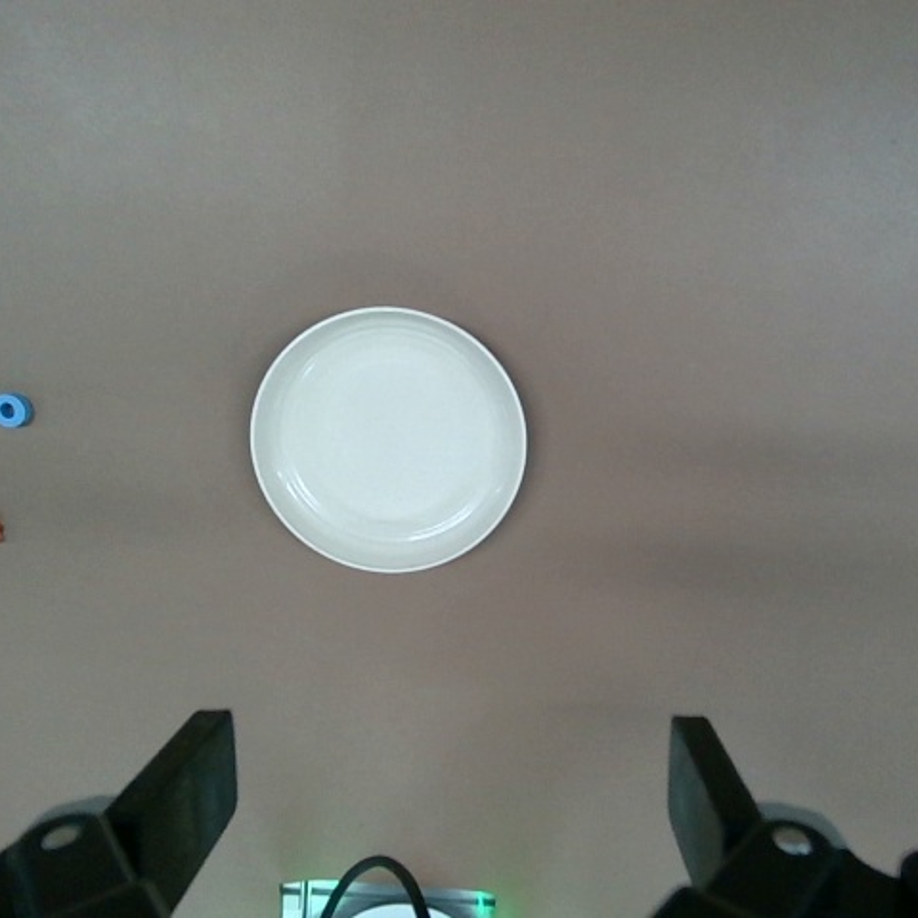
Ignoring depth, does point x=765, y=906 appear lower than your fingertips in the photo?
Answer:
yes
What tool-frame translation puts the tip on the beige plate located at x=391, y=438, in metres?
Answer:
0.073 m to the left, then 0.031 m up, then 0.399 m forward
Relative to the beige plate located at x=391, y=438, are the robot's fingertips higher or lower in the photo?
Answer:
lower
